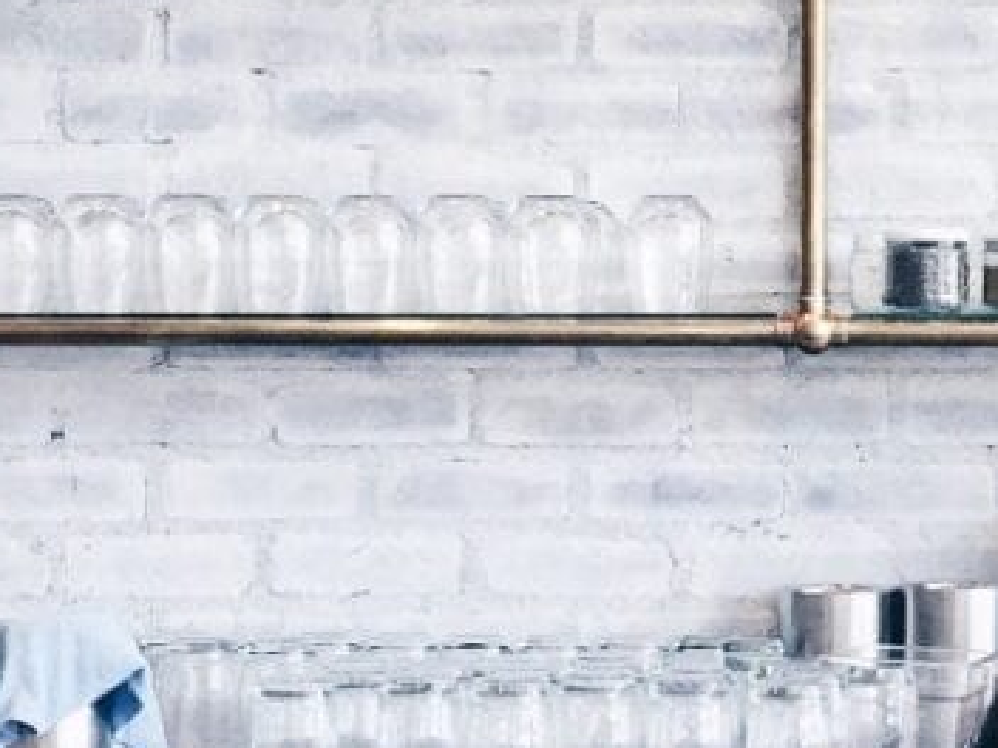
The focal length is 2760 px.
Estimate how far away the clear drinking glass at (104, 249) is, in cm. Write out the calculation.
Edges: (106, 196), (105, 315)
Actual size ≈ 13.3 cm
Apparent size = sqrt((106 - 105)^2 + (315 - 196)^2) = 119 px
Depth = focal length * actual size / apparent size = 2760 * 13.3 / 119 = 308.5 cm
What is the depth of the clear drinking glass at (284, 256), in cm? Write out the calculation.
Edges: (279, 198), (279, 316)
Actual size ≈ 13.2 cm
Apparent size = 316 - 198 = 118 px
Depth = focal length * actual size / apparent size = 2760 * 13.2 / 118 = 308.7 cm
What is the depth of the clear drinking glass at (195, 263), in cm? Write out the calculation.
Edges: (190, 196), (190, 316)
Actual size ≈ 13.4 cm
Apparent size = 316 - 196 = 120 px
Depth = focal length * actual size / apparent size = 2760 * 13.4 / 120 = 308.2 cm
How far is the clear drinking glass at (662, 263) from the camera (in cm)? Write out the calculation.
Edges: (666, 197), (666, 315)
Actual size ≈ 13.3 cm
Apparent size = 315 - 197 = 118 px
Depth = focal length * actual size / apparent size = 2760 * 13.3 / 118 = 311.1 cm
